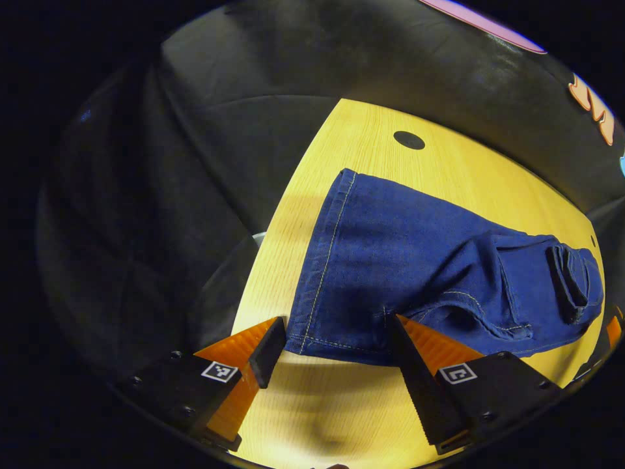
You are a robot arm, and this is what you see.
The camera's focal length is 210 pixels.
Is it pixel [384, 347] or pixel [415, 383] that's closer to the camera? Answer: Pixel [415, 383]
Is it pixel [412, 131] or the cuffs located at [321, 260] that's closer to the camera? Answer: The cuffs located at [321, 260]
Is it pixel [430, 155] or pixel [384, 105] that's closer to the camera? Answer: Pixel [430, 155]
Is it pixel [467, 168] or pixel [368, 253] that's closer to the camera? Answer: Pixel [368, 253]
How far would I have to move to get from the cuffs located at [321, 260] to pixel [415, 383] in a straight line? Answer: About 0.118 meters
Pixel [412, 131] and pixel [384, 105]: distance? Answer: About 0.099 meters
